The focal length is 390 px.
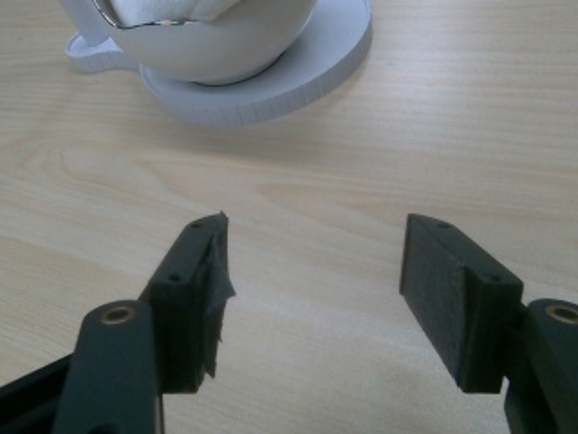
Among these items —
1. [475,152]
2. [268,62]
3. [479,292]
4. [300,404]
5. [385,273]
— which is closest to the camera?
[479,292]

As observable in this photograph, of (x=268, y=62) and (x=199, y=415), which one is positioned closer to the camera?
(x=199, y=415)

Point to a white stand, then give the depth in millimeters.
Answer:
(275, 82), 235 millimeters

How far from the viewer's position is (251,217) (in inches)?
7.80

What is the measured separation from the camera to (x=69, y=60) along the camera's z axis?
1.114 feet

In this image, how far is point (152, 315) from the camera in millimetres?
68

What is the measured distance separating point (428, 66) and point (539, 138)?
7.9cm

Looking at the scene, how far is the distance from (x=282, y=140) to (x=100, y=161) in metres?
0.121

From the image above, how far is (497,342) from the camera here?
0.242 ft

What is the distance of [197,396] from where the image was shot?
6.04 inches

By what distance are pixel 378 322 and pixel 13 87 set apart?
14.22 inches

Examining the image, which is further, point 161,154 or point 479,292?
point 161,154

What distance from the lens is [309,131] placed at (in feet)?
0.738

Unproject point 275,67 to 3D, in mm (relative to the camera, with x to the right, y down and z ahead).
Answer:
(-8, -92, 242)

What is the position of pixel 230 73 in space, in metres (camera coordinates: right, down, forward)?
(-0.033, -0.081, 0.221)

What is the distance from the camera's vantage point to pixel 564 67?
212 mm

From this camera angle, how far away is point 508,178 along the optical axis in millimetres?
181

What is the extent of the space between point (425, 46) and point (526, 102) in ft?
0.244
